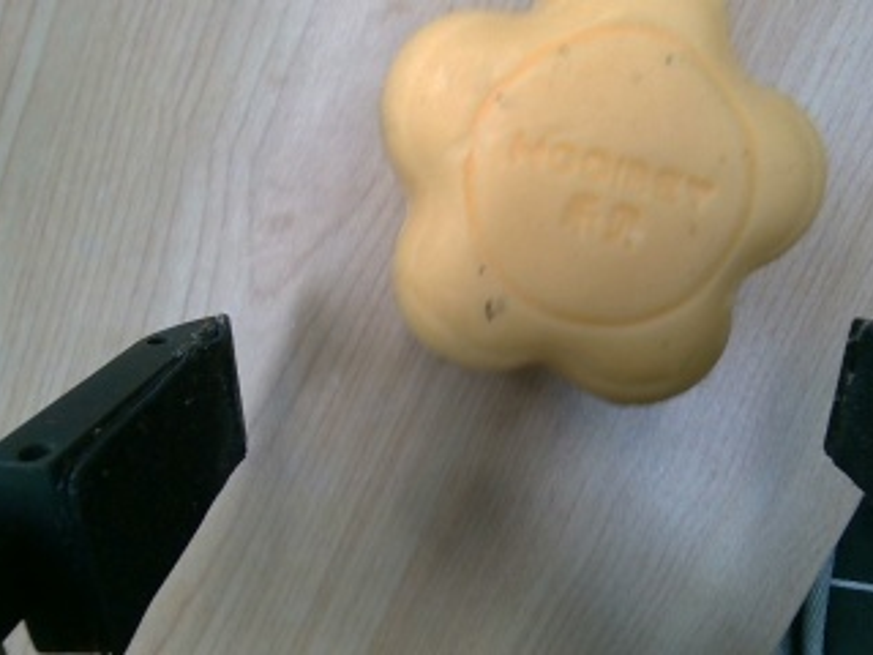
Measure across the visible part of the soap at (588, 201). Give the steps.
Actual span ≈ 5.5 cm
Edges: (407, 201), (819, 201)
Apparent span = 819 - 407 = 412 px
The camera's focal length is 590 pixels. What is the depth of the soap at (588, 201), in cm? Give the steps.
Distance = focal length * actual span / apparent span = 590 * 5.5 / 412 = 7.9 cm
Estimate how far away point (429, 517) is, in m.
0.118
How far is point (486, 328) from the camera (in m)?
0.077
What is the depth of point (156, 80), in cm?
10.4
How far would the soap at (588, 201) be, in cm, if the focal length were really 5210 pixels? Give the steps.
Distance = focal length * actual span / apparent span = 5210 * 5.5 / 412 = 69.6 cm
